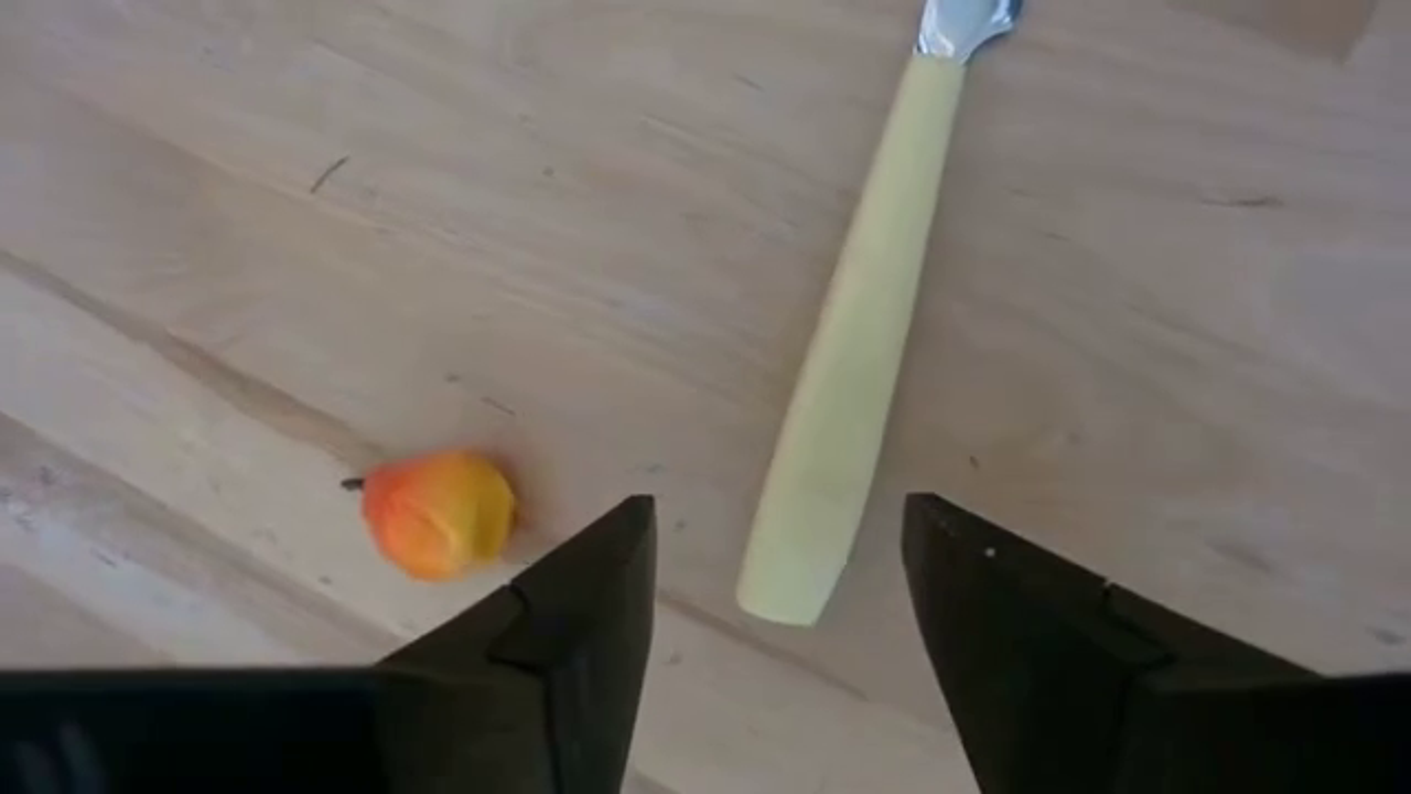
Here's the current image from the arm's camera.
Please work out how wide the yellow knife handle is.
0.6 inches
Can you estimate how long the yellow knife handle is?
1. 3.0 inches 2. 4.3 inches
2.
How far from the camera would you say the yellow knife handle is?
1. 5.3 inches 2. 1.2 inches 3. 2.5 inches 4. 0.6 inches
1.
